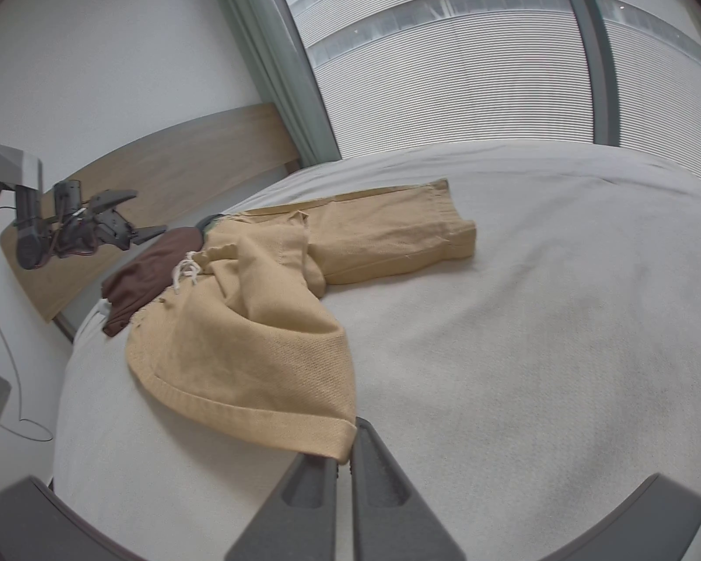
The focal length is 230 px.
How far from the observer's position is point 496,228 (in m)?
0.204

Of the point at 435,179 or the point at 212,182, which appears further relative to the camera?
the point at 212,182

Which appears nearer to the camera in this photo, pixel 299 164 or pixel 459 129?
pixel 459 129

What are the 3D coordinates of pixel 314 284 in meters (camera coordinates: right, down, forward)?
(-0.031, 0.004, 0.198)

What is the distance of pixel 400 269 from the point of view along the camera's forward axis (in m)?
0.187

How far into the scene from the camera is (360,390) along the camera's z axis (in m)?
0.116

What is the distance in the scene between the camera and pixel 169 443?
0.108 metres

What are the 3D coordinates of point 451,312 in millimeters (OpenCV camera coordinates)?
(66, 20, 140)

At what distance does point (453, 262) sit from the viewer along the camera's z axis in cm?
18.0

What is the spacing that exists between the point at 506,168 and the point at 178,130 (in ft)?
4.022

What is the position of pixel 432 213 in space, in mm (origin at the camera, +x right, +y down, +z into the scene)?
(99, -82, 265)

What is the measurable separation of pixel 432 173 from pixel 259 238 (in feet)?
1.319

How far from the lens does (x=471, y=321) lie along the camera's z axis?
130mm

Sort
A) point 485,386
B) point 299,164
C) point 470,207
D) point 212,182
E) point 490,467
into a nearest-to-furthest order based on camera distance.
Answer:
1. point 490,467
2. point 485,386
3. point 470,207
4. point 212,182
5. point 299,164

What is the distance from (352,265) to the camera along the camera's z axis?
7.80 inches

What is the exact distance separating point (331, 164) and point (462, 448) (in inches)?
52.16

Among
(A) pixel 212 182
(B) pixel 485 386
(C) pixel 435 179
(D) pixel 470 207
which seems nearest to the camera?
(B) pixel 485 386

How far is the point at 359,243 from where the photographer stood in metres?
0.201

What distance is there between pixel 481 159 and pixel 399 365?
56.2 centimetres

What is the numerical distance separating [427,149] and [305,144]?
784mm

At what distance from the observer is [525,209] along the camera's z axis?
8.75 inches

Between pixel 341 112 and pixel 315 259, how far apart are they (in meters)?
1.327
